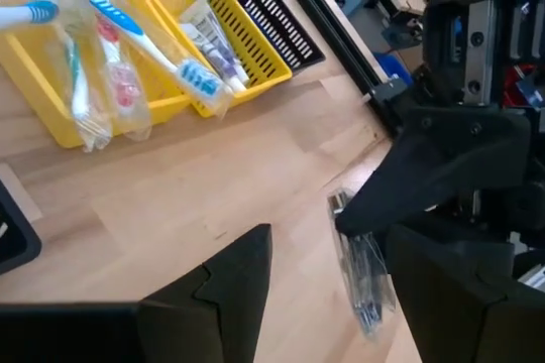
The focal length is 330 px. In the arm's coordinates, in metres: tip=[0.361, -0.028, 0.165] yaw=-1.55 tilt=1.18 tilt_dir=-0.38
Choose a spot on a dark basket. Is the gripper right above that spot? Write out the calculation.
Dark basket: pixel (8, 242)
Going straight down, the gripper lands at: (137, 335)
Error right in the picture: about -0.083 m
Error up in the picture: about 0.019 m
Picture right, in the arm's axes = (cos(yaw), sin(yaw)) = (cos(-1.55), sin(-1.55)) = (0.021, -1.000)
Picture up, in the arm's axes = (-sin(yaw), cos(yaw)) = (1.000, 0.021)
Move = error right * picture right + error up * picture up = -0.083 * (0.021, -1.000) + 0.019 * (1.000, 0.021) = (0.017, 0.083) m
Goal = tip + move = (0.361, -0.028) + (0.017, 0.083) = (0.378, 0.055) m
Distance to move = sqrt(0.017^2 + 0.083^2) = 0.085 m
Lined up (within 0.02 m)? 0.085 >= 0.02, so no
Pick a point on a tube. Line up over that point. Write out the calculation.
Tube: pixel (210, 30)
Going straight down, the gripper lands at: (137, 335)
Error right in the picture: about -0.029 m (measured parallel to the ground, though from here the point appears right of the landing spot)
Error up in the picture: about 0.303 m
Picture right, in the arm's axes = (cos(yaw), sin(yaw)) = (cos(-1.55), sin(-1.55)) = (0.021, -1.000)
Picture up, in the arm's axes = (-sin(yaw), cos(yaw)) = (1.000, 0.021)
Move = error right * picture right + error up * picture up = -0.029 * (0.021, -1.000) + 0.303 * (1.000, 0.021) = (0.302, 0.035) m
Goal = tip + move = (0.361, -0.028) + (0.302, 0.035) = (0.663, 0.007) m
Distance to move = sqrt(0.302^2 + 0.035^2) = 0.304 m
Already lined up (within 0.02 m)? 0.304 >= 0.02, so no
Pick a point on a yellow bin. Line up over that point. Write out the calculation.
Yellow bin: pixel (268, 71)
Going straight down, the gripper lands at: (137, 335)
Error right in the picture: about 0.043 m
Error up in the picture: about 0.280 m
Picture right, in the arm's axes = (cos(yaw), sin(yaw)) = (cos(-1.55), sin(-1.55)) = (0.021, -1.000)
Picture up, in the arm's axes = (-sin(yaw), cos(yaw)) = (1.000, 0.021)
Move = error right * picture right + error up * picture up = 0.043 * (0.021, -1.000) + 0.280 * (1.000, 0.021) = (0.281, -0.037) m
Goal = tip + move = (0.361, -0.028) + (0.281, -0.037) = (0.642, -0.065) m
Distance to move = sqrt(0.281^2 + (-0.037)^2) = 0.283 m
Already lined up (within 0.02 m)? 0.283 >= 0.02, so no
